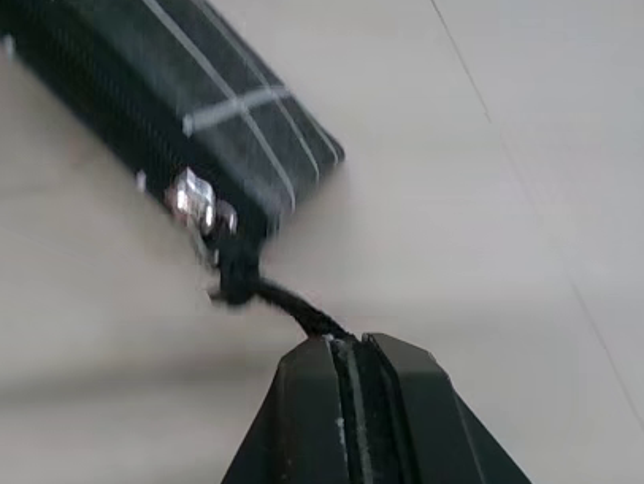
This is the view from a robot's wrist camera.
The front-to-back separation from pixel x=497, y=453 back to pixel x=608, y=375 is 194 millimetres.
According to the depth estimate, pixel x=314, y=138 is 222 millimetres from the camera.
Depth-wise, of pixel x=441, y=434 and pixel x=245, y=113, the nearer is pixel x=441, y=434.
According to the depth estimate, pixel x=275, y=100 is 213 millimetres from the camera.
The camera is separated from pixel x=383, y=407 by 71 millimetres.
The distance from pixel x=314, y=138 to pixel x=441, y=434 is 166 millimetres.
